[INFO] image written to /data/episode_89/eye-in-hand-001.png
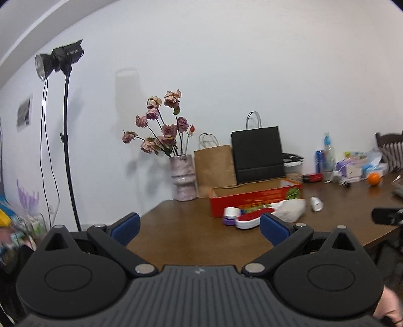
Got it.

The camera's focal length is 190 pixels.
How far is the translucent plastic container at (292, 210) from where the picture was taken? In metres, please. about 0.461 metres
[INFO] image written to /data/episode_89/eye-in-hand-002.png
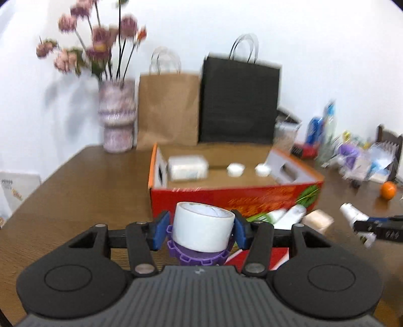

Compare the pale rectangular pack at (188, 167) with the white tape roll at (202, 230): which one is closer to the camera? the white tape roll
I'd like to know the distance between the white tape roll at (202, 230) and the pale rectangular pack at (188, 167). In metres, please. about 0.321 metres
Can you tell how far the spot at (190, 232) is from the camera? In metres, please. about 0.112 metres
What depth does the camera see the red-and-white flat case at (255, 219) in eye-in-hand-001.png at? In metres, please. about 0.471 metres
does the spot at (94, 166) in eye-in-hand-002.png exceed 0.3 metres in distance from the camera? yes
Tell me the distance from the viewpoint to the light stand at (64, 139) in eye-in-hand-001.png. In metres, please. about 0.821 metres
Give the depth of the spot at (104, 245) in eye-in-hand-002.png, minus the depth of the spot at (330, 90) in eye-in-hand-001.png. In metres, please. -0.872 metres
